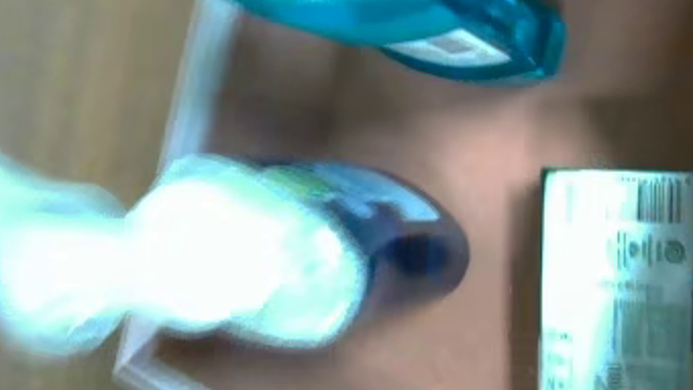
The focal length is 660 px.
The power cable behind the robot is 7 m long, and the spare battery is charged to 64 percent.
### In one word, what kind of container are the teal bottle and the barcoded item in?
Box

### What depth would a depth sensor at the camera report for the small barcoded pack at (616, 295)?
8.8 inches

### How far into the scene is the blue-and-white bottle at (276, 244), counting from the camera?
7.7 inches

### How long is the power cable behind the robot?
The power cable is 7 m long.

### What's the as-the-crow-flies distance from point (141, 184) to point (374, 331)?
6.3 inches

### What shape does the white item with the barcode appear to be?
It looks rectangular, with straight edges.

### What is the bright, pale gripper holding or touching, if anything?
It is over a dark blue bottle and seems to be touching it, though the blur and glare hide the contact.

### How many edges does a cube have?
Twelve edges

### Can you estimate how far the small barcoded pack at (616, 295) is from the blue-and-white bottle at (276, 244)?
4.7 inches

